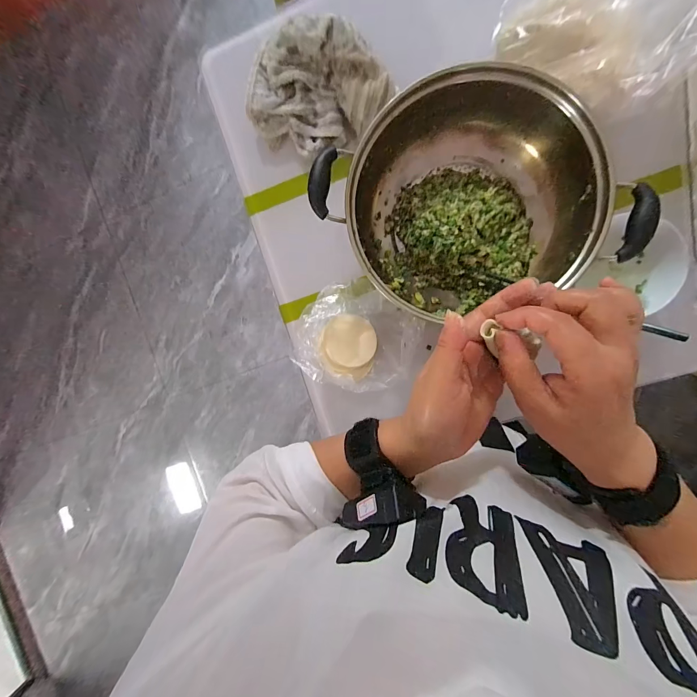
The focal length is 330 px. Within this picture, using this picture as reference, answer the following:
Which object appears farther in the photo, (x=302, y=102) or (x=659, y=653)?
(x=302, y=102)

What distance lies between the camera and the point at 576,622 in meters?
0.177

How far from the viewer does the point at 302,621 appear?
0.592ft

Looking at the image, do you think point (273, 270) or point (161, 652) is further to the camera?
point (273, 270)

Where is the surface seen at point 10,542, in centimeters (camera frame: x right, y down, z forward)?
(-153.0, 87.6, 147.3)

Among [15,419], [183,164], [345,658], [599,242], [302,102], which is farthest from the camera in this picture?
[15,419]

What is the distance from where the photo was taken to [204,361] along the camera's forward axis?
1307 mm

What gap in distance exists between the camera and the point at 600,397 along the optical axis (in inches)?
7.70

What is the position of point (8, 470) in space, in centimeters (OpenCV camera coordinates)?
(-152.3, 54.4, 145.6)

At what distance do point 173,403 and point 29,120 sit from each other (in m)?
1.389

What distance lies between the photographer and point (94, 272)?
1376 mm

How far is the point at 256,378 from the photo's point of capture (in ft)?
4.307

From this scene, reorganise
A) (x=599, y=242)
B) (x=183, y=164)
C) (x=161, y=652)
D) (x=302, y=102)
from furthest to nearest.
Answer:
(x=183, y=164) > (x=302, y=102) > (x=599, y=242) > (x=161, y=652)

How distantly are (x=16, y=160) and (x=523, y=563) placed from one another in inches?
89.49

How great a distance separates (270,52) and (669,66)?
469 millimetres

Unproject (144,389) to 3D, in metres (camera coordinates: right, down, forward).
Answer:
(-0.856, 0.170, 1.367)

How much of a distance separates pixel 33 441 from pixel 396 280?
1889mm

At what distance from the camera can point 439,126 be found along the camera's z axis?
1.457ft

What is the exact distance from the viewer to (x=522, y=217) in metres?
0.452

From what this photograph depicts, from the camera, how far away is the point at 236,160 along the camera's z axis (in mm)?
515

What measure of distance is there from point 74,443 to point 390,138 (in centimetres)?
171.6

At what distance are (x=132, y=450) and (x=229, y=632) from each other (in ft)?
5.035

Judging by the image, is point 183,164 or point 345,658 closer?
point 345,658
